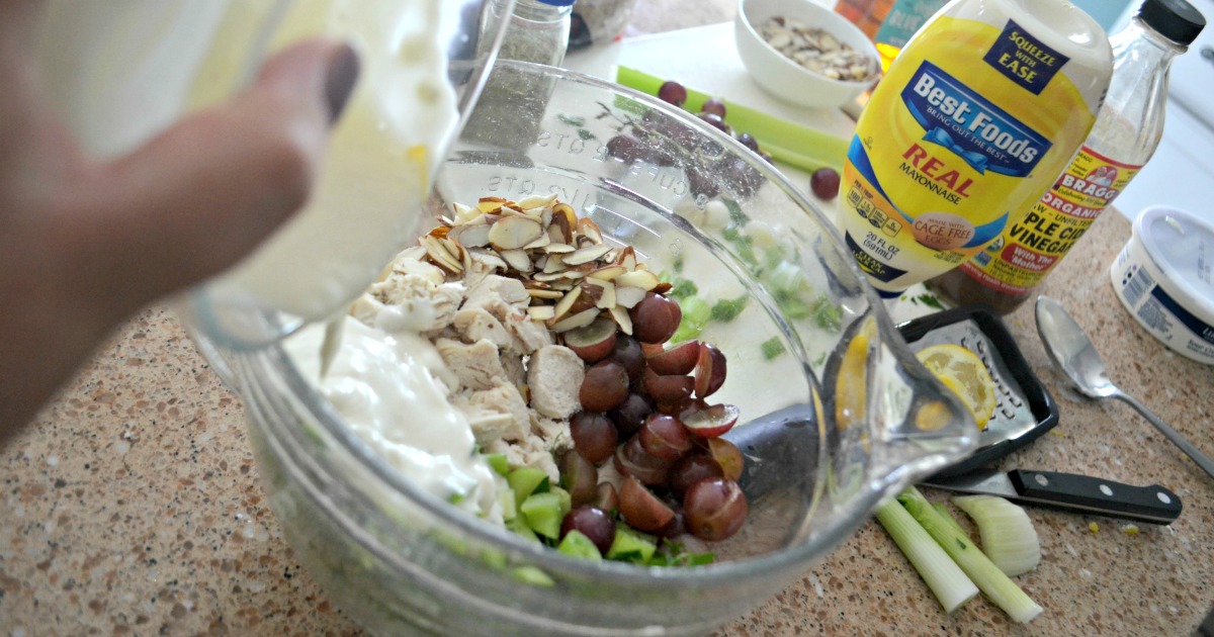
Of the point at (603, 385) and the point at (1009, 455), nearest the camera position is the point at (603, 385).
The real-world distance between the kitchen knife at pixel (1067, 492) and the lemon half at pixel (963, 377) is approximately 8.6 cm.
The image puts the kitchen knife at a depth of 61.0 cm.
